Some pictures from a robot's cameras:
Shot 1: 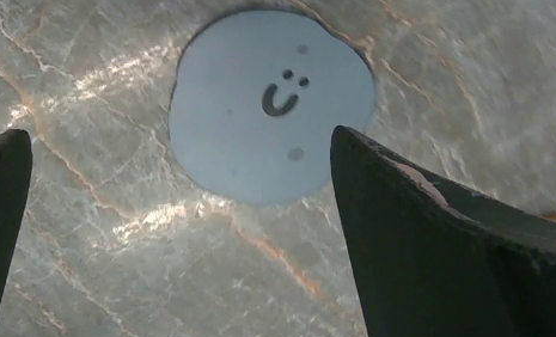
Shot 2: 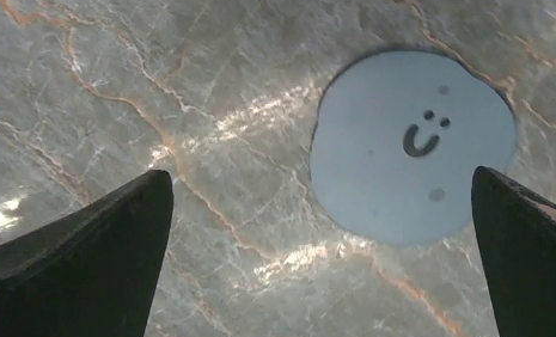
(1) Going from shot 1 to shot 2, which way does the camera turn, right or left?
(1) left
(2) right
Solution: 1
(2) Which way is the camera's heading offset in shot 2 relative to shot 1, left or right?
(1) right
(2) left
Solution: 2
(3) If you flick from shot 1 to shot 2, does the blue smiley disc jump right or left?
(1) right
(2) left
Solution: 1
